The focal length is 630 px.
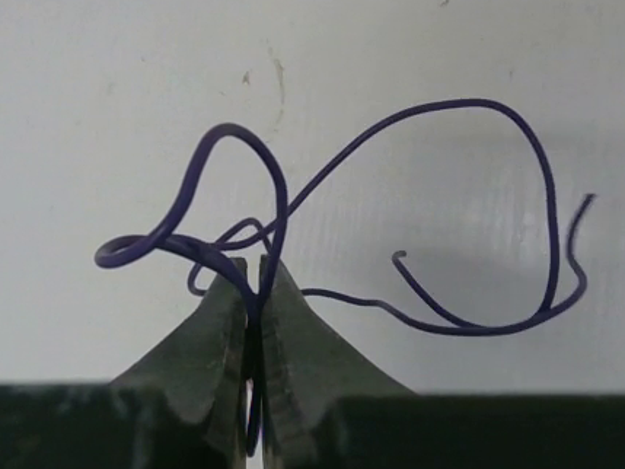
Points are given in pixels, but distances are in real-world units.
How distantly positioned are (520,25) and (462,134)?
4.2 centimetres

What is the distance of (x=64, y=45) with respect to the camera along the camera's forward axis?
0.311m

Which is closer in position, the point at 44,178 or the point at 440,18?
the point at 440,18

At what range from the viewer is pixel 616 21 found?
0.207 meters

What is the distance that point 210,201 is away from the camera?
272 millimetres

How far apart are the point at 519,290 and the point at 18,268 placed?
247 millimetres

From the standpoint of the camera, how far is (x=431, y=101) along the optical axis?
0.759 ft

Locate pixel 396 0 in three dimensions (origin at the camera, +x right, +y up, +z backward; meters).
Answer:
(0.032, 0.089, -0.237)

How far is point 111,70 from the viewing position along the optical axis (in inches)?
11.71

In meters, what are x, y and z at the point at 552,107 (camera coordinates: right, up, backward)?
(0.080, 0.043, -0.215)

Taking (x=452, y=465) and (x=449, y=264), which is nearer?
(x=452, y=465)

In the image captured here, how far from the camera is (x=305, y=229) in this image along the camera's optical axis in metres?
0.252

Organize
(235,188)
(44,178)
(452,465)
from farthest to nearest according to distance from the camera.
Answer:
1. (44,178)
2. (235,188)
3. (452,465)

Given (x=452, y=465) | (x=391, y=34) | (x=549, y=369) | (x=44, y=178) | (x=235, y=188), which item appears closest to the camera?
(x=452, y=465)

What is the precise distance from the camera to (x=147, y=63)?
287 mm

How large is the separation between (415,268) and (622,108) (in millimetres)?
85

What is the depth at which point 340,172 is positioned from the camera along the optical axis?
246mm

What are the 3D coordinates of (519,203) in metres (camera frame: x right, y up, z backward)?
(0.069, 0.011, -0.219)

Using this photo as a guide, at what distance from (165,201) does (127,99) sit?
0.055 metres

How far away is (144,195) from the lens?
286 millimetres

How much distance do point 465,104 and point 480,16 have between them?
0.032 meters

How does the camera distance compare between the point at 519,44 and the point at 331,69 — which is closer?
the point at 519,44

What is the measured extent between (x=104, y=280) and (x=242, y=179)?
0.089 meters
